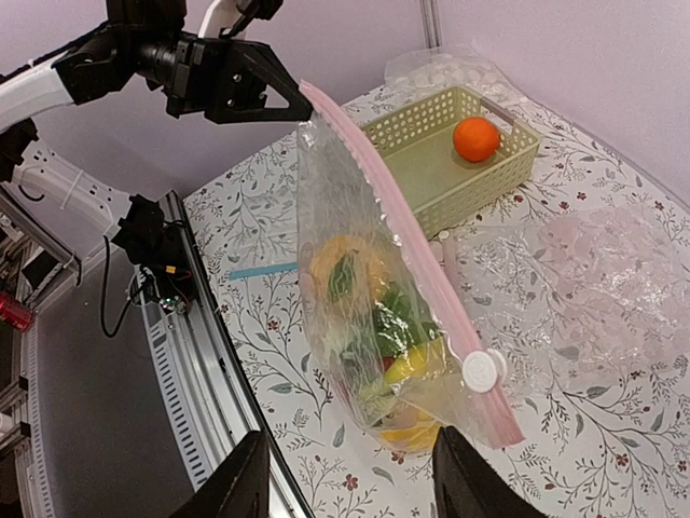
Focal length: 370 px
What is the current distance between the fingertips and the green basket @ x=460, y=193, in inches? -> Around 16.6 in to the green basket @ x=460, y=193.
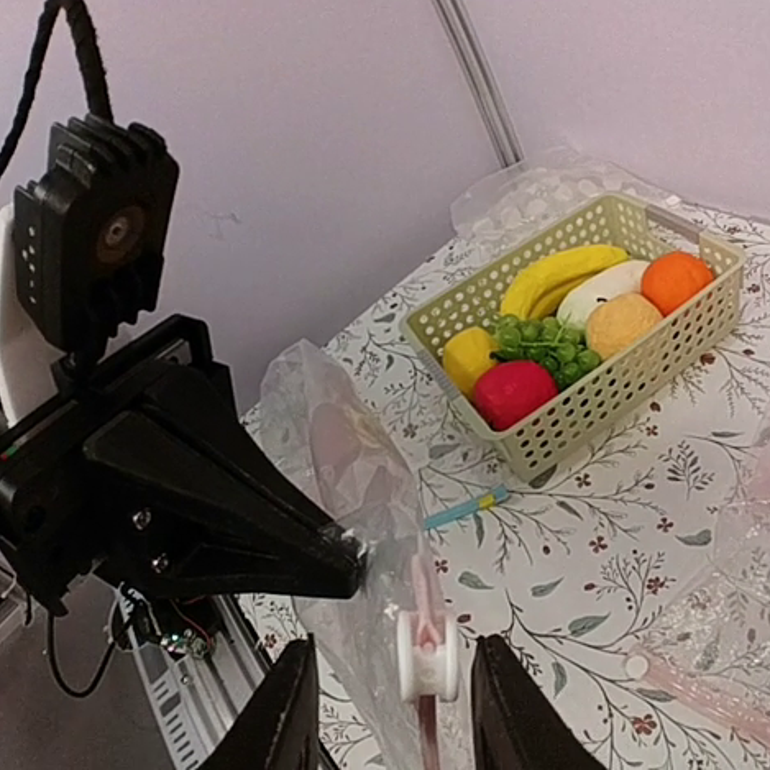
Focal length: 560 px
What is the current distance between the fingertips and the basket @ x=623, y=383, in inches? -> Around 15.7 in to the basket @ x=623, y=383.
